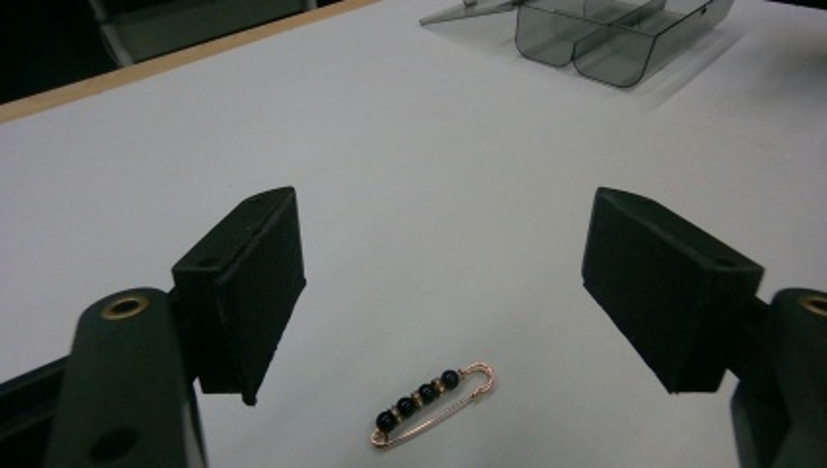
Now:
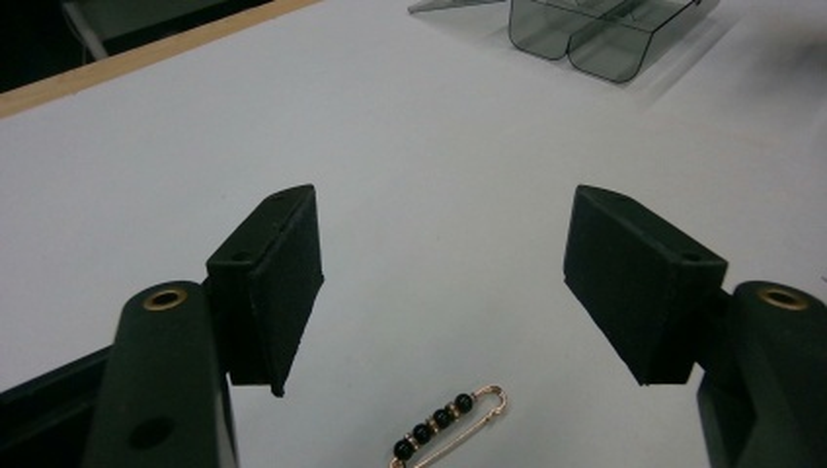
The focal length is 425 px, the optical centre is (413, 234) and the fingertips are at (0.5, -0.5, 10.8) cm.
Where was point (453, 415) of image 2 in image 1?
[438, 390]
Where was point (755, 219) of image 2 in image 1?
[761, 217]
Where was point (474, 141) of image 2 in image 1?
[477, 140]
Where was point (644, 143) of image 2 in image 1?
[647, 143]
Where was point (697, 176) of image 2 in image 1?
[701, 175]
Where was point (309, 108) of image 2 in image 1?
[315, 110]
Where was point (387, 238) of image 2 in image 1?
[381, 231]
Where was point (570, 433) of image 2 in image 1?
[557, 414]
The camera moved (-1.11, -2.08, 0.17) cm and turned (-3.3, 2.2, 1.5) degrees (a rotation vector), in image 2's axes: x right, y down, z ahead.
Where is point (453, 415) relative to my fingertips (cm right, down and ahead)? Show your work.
Same point in image 1: (438, 390)
Lens distortion: small
Corrected for the turn = (438, 390) rotated by (3.3, -2.2, -1.5) degrees = (425, 362)
Disparity in y = 362 − 415 = -53 px
Pixels from centre = 362 − 234 = 128 px
Depth = (focal length × move down − pixels from centre × move ahead) ÷ disparity = (425 × (-2.08) − 128 × 0.17) ÷ (-53) = (-884 − 21.76) ÷ (-53) = -905.76 ÷ (-53) = 17.1 cm
Right of the camera = (x − centre x) × depth ÷ focal length = (453 − 413) × 17.1 ÷ 425 = 1.6 cm
Down from the camera = (y − centre y) × depth ÷ focal length = (415 − 234) × 17.1 ÷ 425 = 7.3 cm
Offset = (right, down, depth) − fingertips = (1.6, 7.3, 17.1) − (0.5, -0.5, 10.8) = (1.1, 7.8, 6.3) cm
Between the fingers? no
